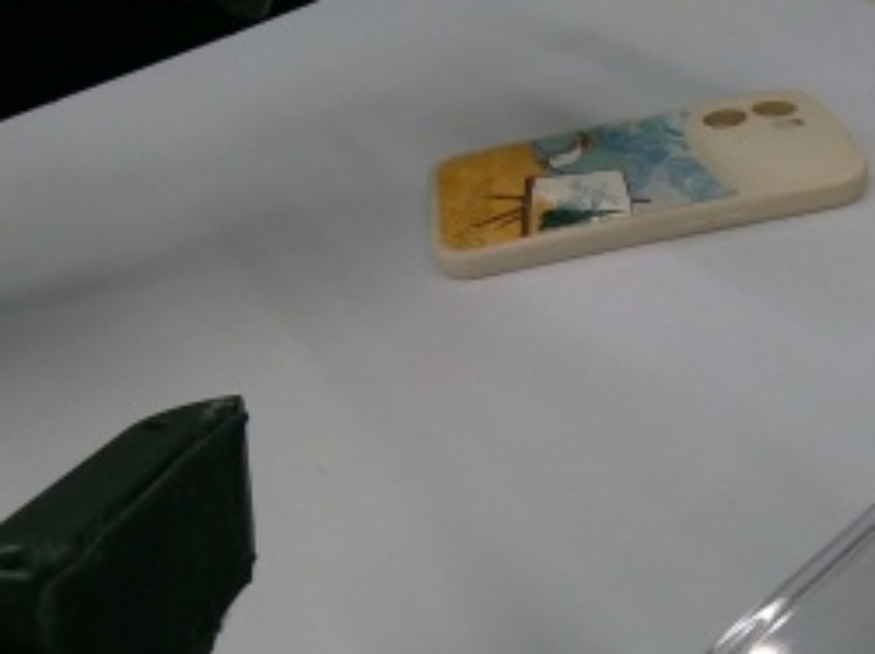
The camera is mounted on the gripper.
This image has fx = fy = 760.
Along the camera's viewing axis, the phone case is 29.2 centimetres out.
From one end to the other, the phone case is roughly 16.2 centimetres.
